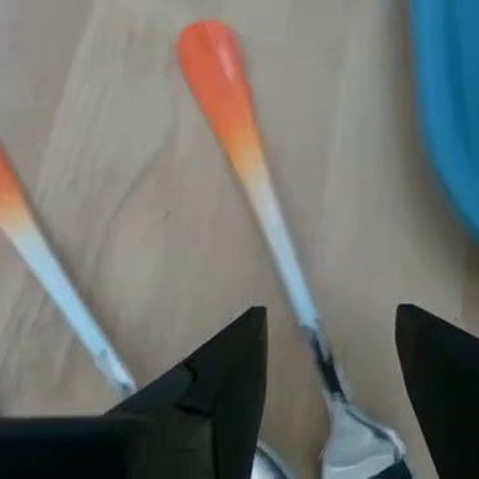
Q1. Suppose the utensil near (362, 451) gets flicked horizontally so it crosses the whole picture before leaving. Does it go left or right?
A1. left

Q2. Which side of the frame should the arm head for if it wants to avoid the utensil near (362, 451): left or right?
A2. left

